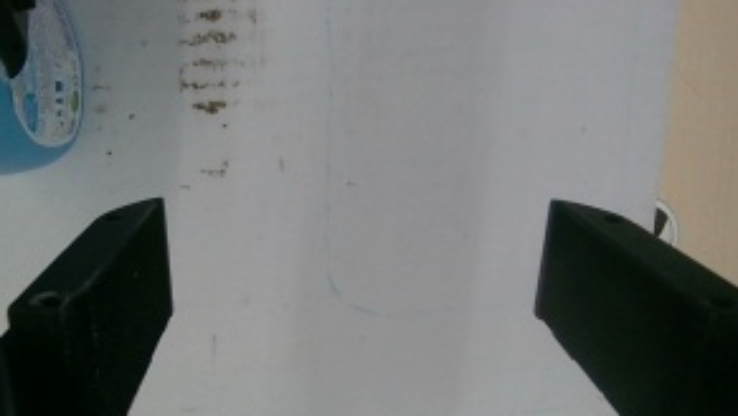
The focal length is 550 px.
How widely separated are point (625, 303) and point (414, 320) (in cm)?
24.4

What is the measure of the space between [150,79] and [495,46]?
185 mm

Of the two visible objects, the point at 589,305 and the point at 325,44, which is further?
the point at 325,44

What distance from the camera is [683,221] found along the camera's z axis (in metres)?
0.382

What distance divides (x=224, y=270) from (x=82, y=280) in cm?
23.0

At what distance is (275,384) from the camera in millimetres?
311

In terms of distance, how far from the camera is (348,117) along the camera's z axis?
296mm

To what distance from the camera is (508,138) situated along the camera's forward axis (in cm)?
32.2

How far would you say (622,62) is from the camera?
33.2 centimetres

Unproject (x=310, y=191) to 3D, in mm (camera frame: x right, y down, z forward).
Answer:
(-32, -9, 297)

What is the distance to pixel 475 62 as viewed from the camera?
1.014 ft

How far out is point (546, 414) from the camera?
1.182 feet

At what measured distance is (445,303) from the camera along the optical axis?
0.329 meters

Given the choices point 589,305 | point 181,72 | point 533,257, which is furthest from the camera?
point 533,257

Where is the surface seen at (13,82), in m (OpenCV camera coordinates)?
(-0.117, -0.042, 0.169)

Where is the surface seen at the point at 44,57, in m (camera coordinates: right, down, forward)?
(-0.125, -0.059, 0.199)

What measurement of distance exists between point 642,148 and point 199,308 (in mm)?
273

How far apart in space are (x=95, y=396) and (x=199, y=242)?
0.226 m

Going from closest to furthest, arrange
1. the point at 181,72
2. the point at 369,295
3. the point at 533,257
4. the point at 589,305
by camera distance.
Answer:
the point at 589,305 → the point at 181,72 → the point at 369,295 → the point at 533,257

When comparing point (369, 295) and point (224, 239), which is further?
point (369, 295)

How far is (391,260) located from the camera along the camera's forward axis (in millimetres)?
316

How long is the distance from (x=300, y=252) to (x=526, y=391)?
0.169m

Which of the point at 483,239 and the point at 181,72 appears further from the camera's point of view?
the point at 483,239
